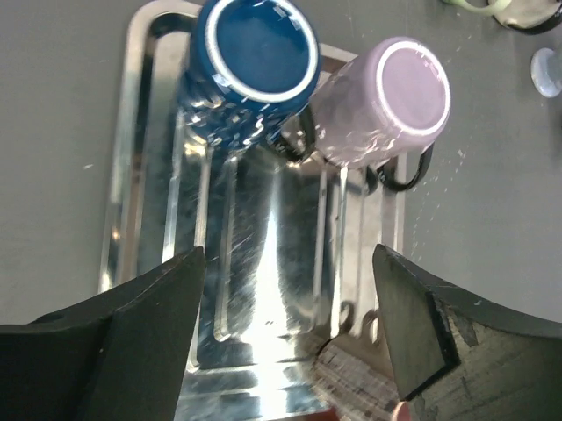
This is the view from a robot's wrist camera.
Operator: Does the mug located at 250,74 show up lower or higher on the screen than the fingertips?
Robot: Higher.
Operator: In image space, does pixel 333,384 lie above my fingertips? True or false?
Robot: False.
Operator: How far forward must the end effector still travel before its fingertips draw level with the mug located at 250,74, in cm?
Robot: 10.9
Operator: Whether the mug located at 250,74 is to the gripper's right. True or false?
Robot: False.
